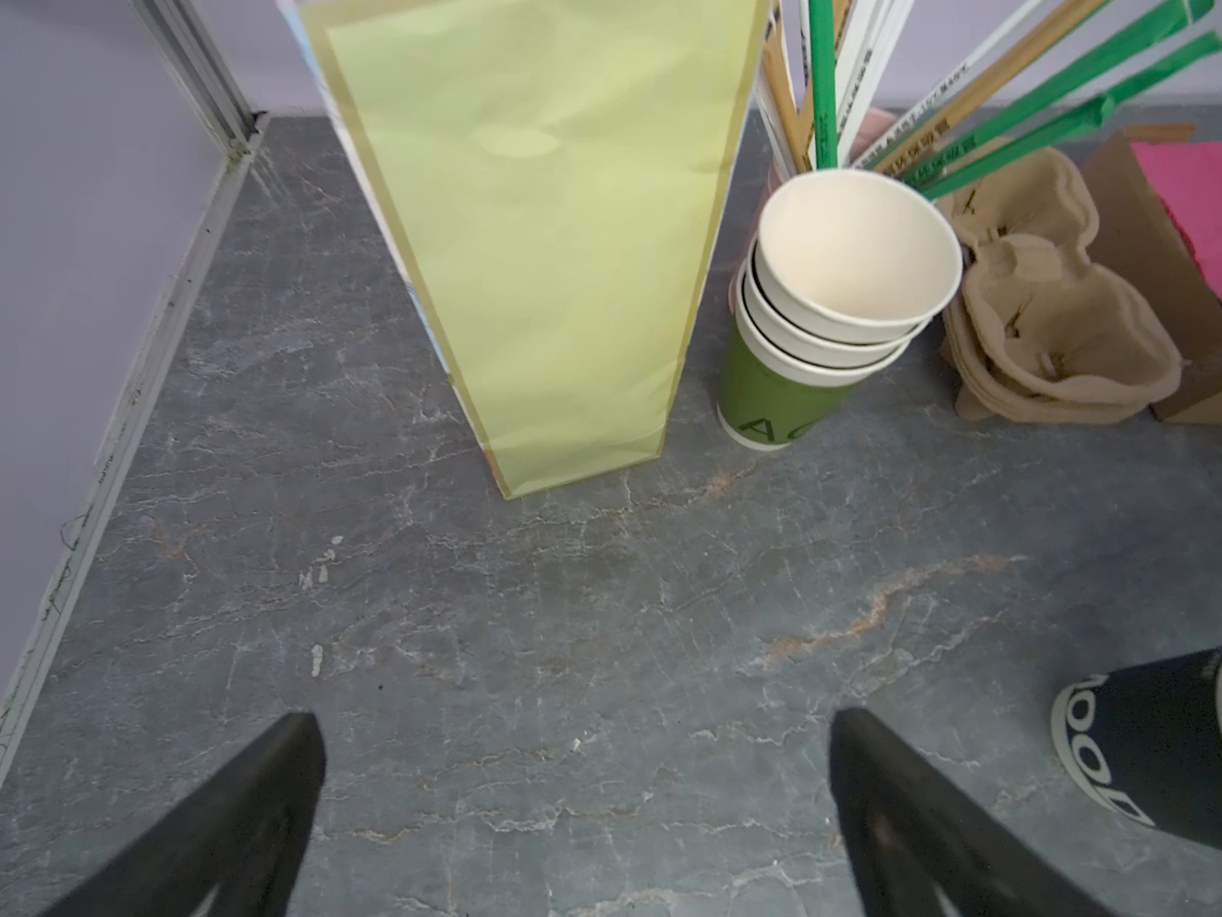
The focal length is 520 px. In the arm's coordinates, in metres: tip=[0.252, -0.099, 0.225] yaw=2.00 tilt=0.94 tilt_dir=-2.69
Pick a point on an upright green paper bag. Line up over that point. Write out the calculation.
Upright green paper bag: at (537, 238)
Spot straight below the gripper: (567, 740)
Error right in the image ≈ -0.008 m
Error up in the image ≈ 0.137 m
Image right, in the arm's axes = (cos(yaw), sin(yaw)) = (cos(2.00), sin(2.00)) = (-0.416, 0.909)
Image up, in the arm's axes = (-sin(yaw), cos(yaw)) = (-0.909, -0.416)
Move = error right * image right + error up * image up = -0.008 * (-0.416, 0.909) + 0.137 * (-0.909, -0.416) = (-0.121, -0.064) m
Goal = tip + move = (0.252, -0.099) + (-0.121, -0.064) = (0.131, -0.163) m
Distance to move = sqrt((-0.121)^2 + (-0.064)^2) = 0.137 m
Lined up already (within 0.02 m)? 0.137 >= 0.02, so no
